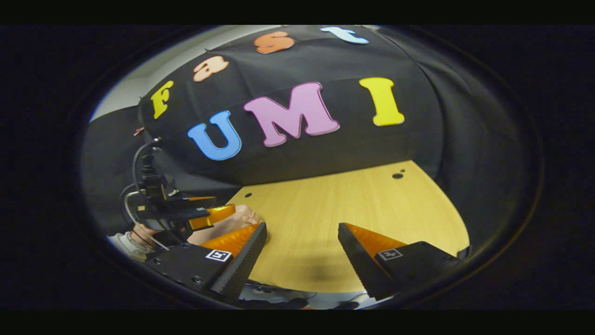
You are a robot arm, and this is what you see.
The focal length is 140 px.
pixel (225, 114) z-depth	56cm.
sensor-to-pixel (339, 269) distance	29cm.
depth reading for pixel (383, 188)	53cm.
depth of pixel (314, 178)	79cm.
